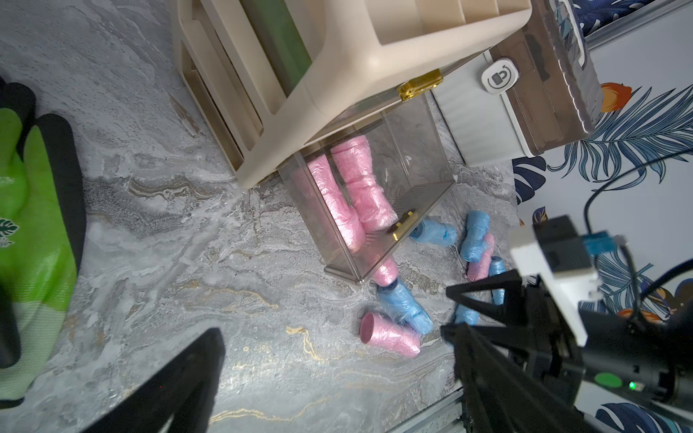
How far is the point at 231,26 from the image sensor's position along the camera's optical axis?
5.86 inches

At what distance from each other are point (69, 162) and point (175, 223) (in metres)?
0.096

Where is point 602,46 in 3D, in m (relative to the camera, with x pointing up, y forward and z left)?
(0.379, 0.618, -0.671)

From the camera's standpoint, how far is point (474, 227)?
20.69 inches

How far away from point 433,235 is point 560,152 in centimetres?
54.7

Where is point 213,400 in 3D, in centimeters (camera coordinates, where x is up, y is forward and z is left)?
(-6.8, 9.0, 4.7)

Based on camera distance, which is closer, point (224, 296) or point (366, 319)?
point (224, 296)

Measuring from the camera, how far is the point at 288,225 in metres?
0.329

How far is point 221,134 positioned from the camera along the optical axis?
0.280 metres

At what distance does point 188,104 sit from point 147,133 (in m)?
0.054

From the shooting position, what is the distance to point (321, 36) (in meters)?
0.108

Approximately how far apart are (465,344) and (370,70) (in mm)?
107

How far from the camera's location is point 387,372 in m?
0.388

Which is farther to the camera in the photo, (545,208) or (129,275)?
(545,208)

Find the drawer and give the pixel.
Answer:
(412,176)

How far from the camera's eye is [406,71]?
0.115 metres

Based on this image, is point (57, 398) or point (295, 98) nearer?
point (295, 98)

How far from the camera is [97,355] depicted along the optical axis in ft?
0.730
